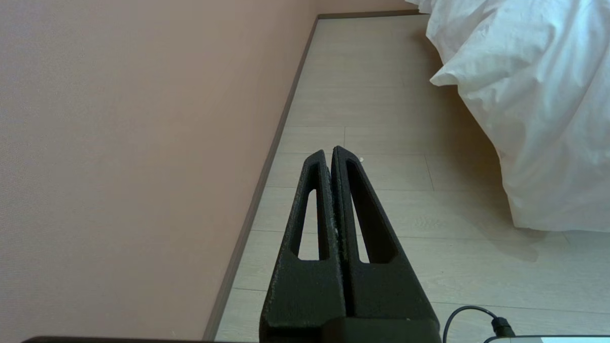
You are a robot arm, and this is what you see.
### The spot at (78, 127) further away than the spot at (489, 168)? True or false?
false

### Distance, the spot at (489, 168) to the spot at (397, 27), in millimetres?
around 1682 mm

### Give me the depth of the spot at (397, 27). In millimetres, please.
around 2444 mm

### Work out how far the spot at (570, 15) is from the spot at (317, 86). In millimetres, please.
around 1203 mm

